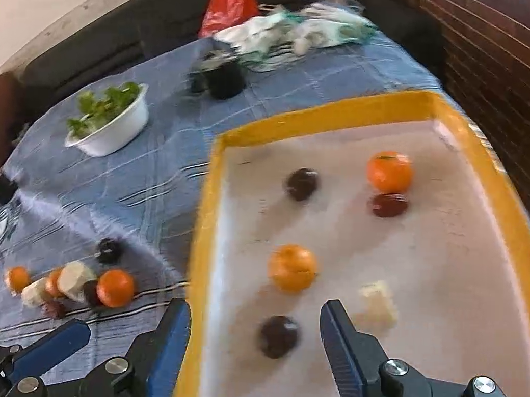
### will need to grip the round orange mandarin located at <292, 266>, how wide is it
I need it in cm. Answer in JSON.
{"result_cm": 3.4}

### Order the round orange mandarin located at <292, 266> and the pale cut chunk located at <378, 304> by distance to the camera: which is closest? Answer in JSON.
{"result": "pale cut chunk"}

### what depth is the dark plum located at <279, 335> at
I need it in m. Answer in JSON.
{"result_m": 0.191}

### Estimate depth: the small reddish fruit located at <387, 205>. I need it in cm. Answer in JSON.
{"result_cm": 22.6}

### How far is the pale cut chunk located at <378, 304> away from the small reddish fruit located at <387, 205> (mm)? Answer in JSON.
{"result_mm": 85}

